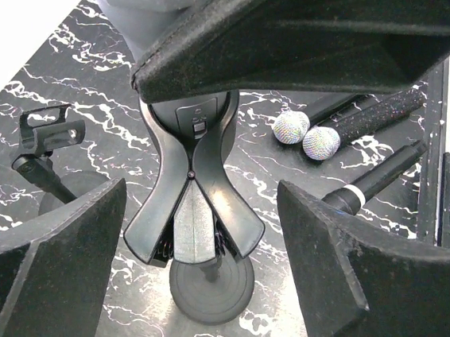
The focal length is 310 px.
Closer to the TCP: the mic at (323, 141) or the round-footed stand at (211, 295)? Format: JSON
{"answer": "round-footed stand"}
